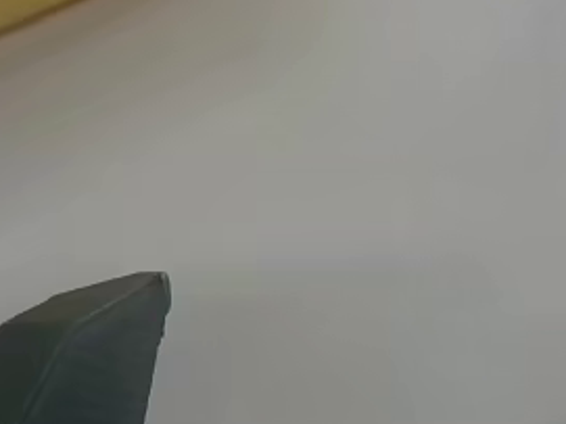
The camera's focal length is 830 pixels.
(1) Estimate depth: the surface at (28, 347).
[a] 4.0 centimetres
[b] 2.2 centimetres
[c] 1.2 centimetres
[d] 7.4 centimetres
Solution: d
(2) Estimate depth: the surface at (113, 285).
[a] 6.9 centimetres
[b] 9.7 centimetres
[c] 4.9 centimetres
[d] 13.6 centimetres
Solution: b
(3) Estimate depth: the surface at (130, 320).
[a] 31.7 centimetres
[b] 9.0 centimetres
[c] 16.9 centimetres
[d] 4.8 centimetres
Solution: b
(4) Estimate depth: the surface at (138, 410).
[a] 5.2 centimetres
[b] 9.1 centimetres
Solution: b
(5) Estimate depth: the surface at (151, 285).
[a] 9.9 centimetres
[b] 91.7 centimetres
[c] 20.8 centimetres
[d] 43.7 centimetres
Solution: a
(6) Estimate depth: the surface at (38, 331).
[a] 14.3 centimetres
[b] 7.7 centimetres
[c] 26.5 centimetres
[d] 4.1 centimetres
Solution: b
